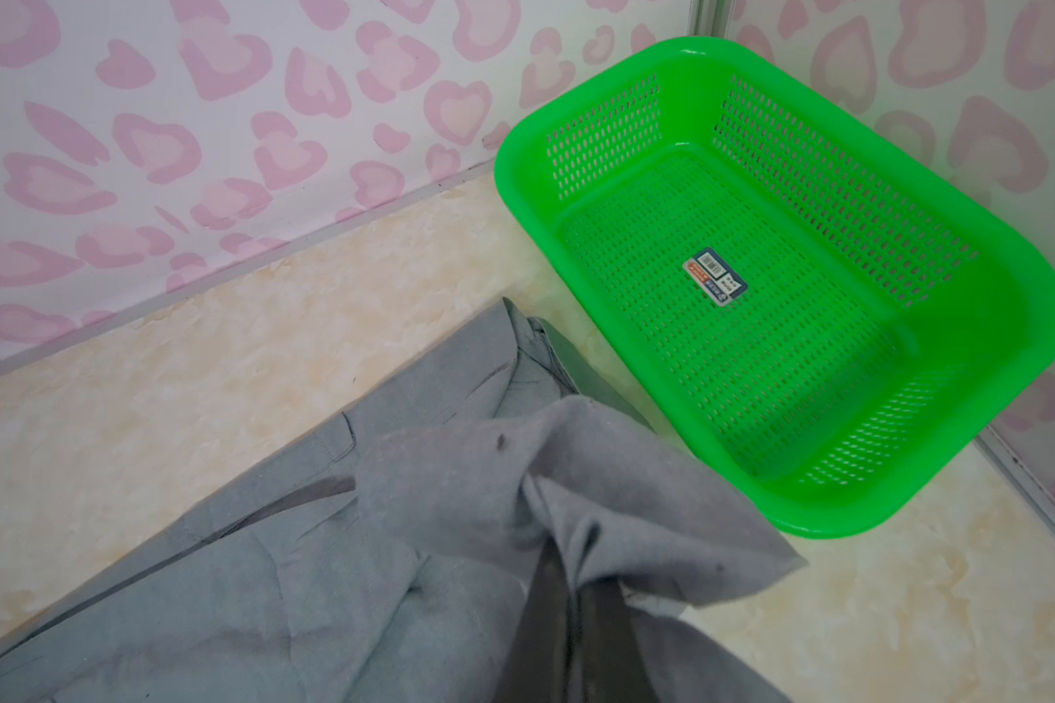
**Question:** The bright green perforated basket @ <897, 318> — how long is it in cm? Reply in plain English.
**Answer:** Measured end to end, the bright green perforated basket @ <897, 318> is approximately 37.4 cm.

